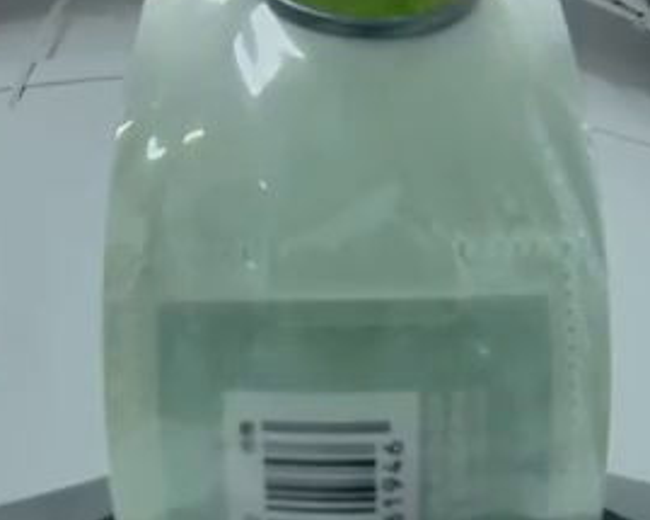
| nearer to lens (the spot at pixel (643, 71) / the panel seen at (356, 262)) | panel seen at (356, 262) |
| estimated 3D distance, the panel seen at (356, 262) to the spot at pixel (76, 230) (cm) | 131.0 |
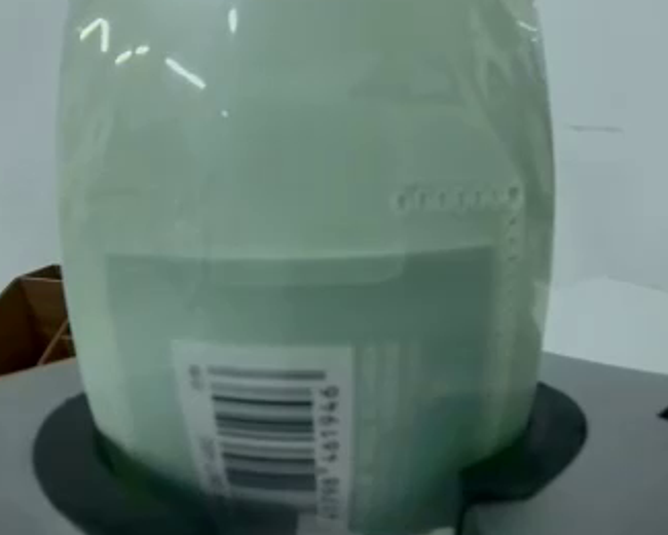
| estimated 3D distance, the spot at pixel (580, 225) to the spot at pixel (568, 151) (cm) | 20.3 |
